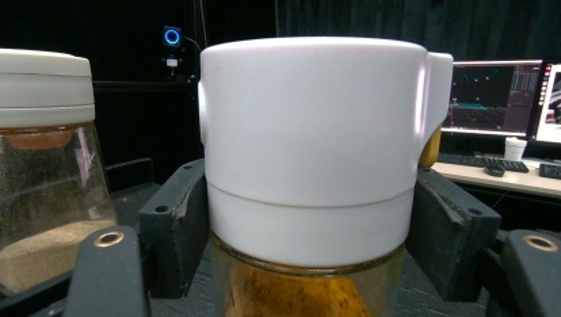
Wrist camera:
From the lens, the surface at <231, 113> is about 6.6 cm away.
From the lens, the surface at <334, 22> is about 223.4 cm away.
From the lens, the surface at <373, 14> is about 207.1 cm away.
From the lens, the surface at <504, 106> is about 155.3 cm away.
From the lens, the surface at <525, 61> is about 148.5 cm away.
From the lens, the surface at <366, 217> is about 6.8 cm away.
